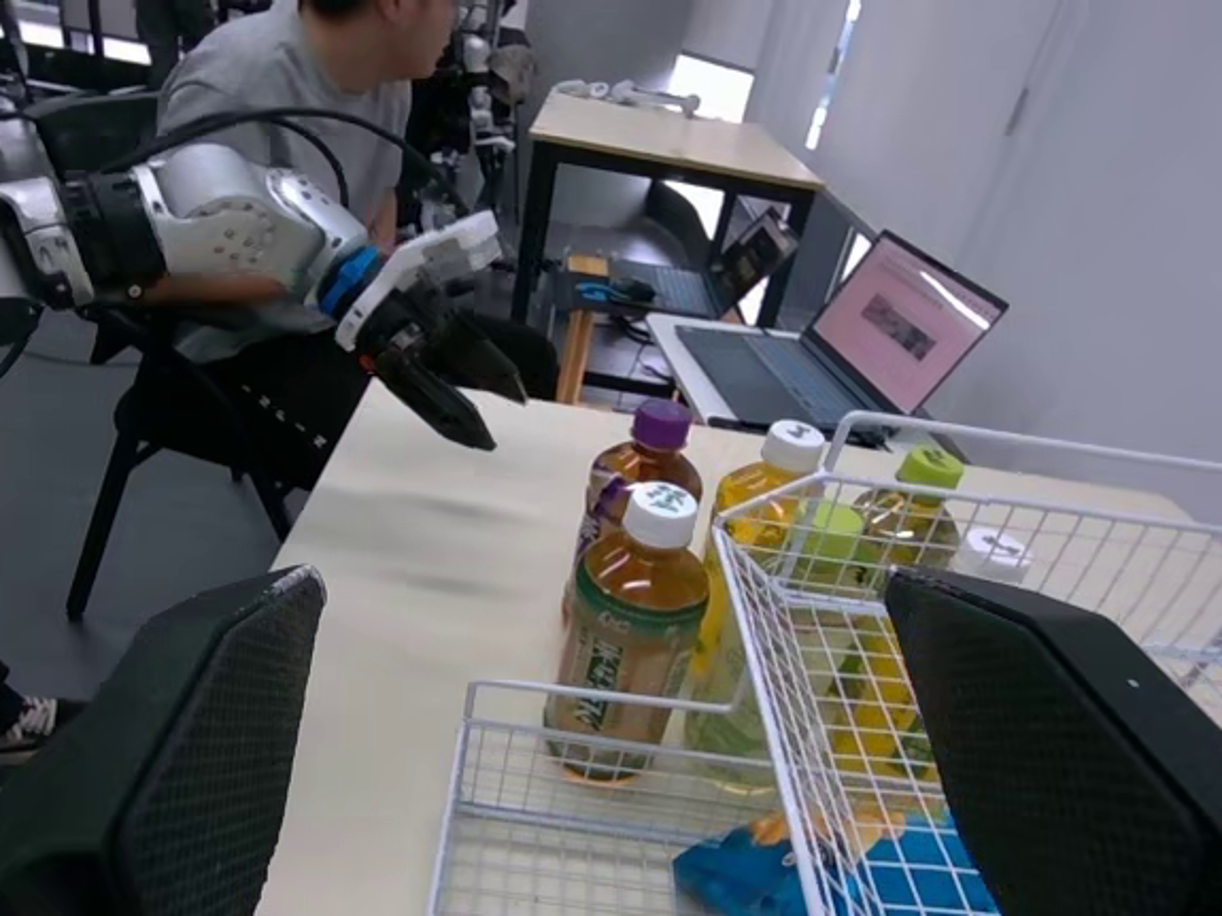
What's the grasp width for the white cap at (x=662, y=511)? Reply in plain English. 29 mm or so.
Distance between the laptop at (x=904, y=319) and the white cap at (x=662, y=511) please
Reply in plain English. About 1016 mm, straight-line.
